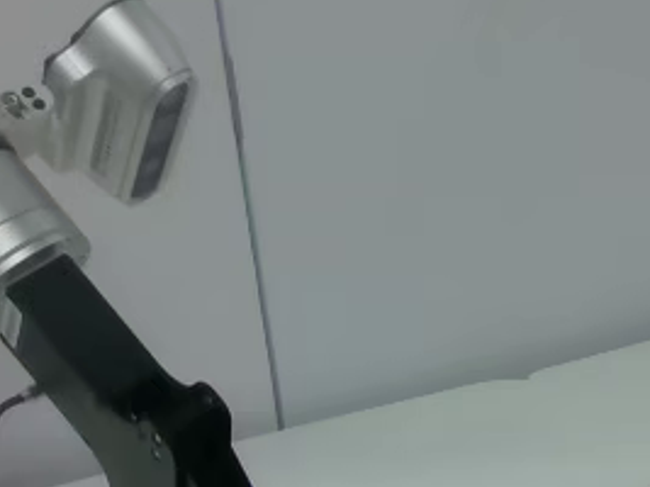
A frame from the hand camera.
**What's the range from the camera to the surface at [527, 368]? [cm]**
101.0 centimeters.

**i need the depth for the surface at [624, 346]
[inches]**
41.1 inches.

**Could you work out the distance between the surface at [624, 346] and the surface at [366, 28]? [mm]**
297 millimeters.

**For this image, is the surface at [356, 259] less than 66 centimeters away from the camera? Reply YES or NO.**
NO.

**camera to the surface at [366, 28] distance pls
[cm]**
95.3 centimeters.

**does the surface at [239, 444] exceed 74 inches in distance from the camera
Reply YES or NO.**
NO.

